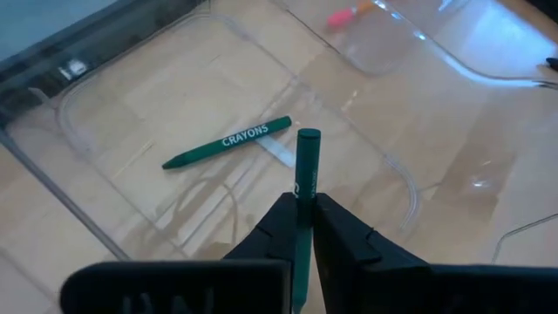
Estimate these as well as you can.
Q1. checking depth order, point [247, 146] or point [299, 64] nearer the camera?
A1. Depth-wise, of point [247, 146] and point [299, 64], the nearer is point [247, 146].

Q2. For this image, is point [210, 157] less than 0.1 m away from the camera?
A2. no

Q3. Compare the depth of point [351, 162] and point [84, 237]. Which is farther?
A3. Of the two, point [351, 162] and point [84, 237], the farther is point [351, 162].

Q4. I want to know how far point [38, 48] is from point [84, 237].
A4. The straight-line distance between point [38, 48] and point [84, 237] is 0.118 m.

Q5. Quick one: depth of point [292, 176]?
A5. From where the picture was taken, point [292, 176] is about 0.194 m away.

